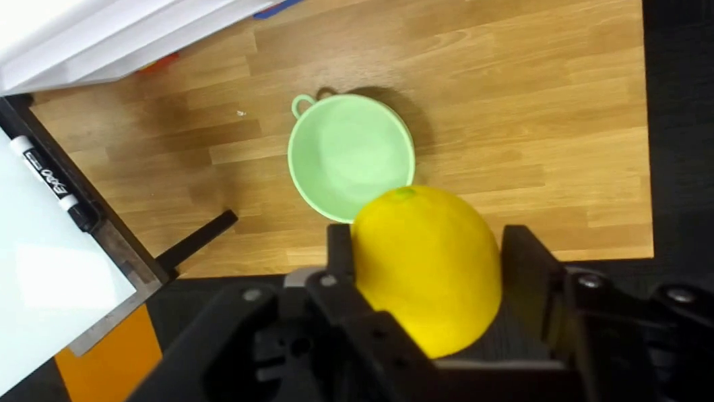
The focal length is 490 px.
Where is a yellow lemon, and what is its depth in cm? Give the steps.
Position in the image: (426, 250)
Edge pixels: (364, 207), (492, 318)
Apparent span = √((492 - 364)² + (318 - 207)²) = 169 px
True span ≈ 5.5 cm
Distance = focal length × true span / apparent span = 490 × 5.5 / 169 = 15.9 cm
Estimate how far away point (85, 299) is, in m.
0.53
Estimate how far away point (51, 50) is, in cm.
43.7
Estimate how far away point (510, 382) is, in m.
0.09
